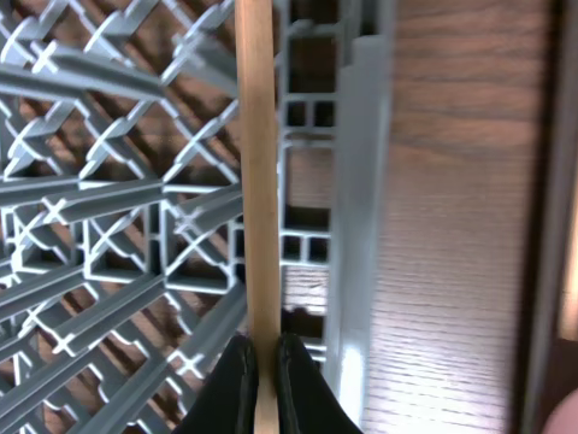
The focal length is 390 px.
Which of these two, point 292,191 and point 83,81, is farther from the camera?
point 292,191

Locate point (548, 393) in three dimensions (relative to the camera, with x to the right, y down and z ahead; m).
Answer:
(0.130, 0.089, 0.206)

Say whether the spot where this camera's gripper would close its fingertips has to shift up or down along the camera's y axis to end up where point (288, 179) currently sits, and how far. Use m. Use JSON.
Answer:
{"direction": "up", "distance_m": 0.054}

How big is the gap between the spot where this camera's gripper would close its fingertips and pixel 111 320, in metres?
0.105

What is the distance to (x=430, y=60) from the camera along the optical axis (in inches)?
7.62

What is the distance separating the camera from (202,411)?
5.9 centimetres

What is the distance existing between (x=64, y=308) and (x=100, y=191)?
119mm

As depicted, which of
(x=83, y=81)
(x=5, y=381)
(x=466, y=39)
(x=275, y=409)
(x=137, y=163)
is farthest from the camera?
(x=5, y=381)

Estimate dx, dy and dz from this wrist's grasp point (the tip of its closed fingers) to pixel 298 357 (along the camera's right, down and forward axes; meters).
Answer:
(0.011, -0.006, -0.016)

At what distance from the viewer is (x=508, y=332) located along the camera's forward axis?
8.17 inches

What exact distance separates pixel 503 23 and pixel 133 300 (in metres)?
0.219

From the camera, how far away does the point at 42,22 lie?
20.9cm

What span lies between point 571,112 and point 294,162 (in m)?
0.127

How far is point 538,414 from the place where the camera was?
0.681ft

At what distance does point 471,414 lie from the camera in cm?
21.8

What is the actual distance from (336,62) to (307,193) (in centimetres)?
6.6

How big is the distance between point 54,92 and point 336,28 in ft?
0.476

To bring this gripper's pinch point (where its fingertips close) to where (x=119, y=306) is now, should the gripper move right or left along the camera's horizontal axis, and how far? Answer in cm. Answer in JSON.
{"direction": "left", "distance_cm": 7.0}

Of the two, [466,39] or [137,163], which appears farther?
[137,163]

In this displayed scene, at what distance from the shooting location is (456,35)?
190mm

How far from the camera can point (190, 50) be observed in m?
0.124

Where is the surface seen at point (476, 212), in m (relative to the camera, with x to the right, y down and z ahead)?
(0.092, -0.002, 0.201)

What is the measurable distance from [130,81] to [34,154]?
86mm

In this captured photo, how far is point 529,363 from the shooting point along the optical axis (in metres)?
0.207

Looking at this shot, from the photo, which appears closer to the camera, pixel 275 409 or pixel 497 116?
pixel 275 409

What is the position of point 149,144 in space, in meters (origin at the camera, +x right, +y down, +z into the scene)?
(-0.078, -0.041, 0.213)

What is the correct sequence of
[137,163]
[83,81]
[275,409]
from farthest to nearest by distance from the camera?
[137,163] → [83,81] → [275,409]
